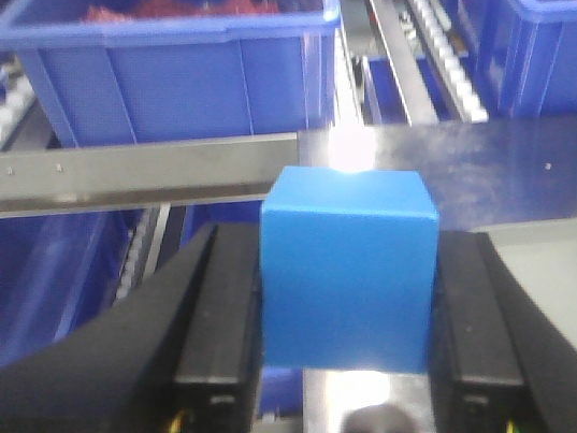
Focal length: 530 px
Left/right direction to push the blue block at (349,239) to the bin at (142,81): left.
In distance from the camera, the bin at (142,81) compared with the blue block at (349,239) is farther.
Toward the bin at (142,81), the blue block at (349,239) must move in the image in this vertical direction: up.
